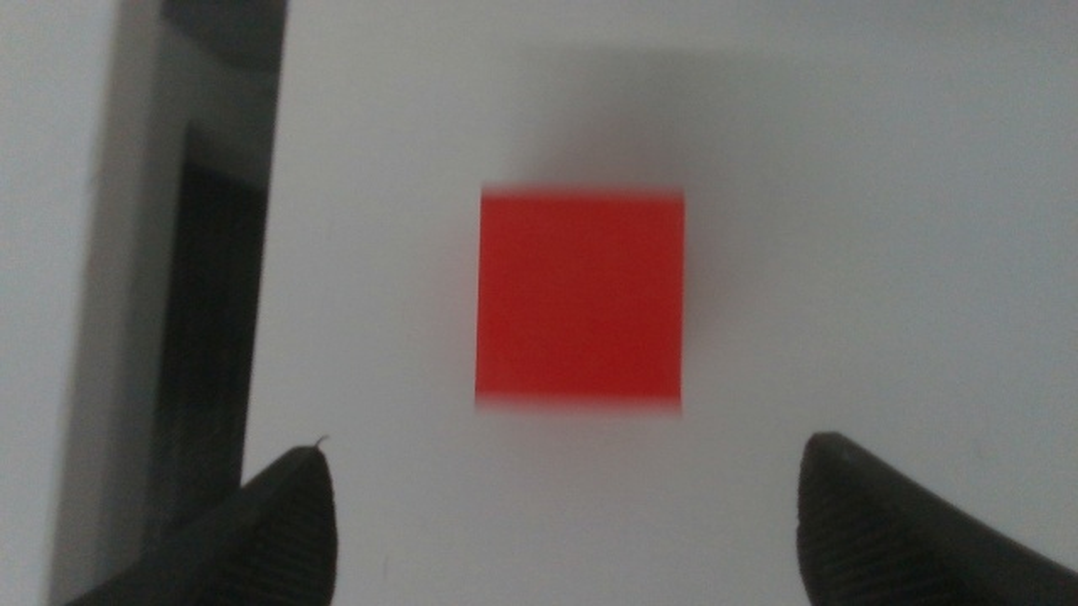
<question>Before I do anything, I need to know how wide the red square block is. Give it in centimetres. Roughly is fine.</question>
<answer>5 centimeters</answer>
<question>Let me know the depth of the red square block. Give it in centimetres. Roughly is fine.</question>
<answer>18 centimeters</answer>
